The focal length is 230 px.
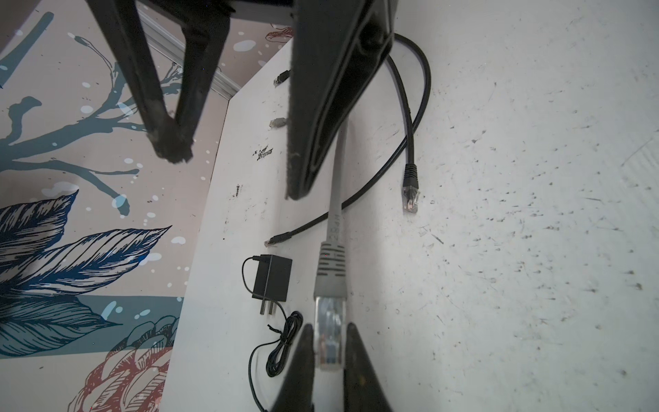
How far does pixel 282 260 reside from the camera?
0.289 meters

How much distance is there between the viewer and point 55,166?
41.7 centimetres

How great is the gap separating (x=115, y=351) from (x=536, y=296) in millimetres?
605

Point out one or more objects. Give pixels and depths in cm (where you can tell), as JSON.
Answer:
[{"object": "plug", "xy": [330, 317], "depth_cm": 8.4}, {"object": "grey cable", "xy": [335, 220]}]

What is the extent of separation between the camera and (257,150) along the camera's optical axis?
466mm

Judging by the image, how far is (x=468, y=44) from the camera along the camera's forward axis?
23.6 centimetres

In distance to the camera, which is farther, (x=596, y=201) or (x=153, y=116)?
(x=596, y=201)

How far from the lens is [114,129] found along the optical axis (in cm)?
49.9

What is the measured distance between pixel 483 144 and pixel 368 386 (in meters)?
0.203

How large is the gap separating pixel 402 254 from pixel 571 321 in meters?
0.108

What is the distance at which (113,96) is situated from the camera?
1.677 feet

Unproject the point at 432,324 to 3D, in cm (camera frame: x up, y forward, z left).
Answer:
(-8.9, 17.8, -8.1)

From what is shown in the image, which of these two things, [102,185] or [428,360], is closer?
[428,360]

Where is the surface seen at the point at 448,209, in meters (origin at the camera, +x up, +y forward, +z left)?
(-0.007, 0.198, -0.103)

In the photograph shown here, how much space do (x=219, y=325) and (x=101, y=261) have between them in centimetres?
27.2

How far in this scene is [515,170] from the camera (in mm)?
176

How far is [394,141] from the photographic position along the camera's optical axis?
25.7cm

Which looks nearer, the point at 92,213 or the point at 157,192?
the point at 92,213
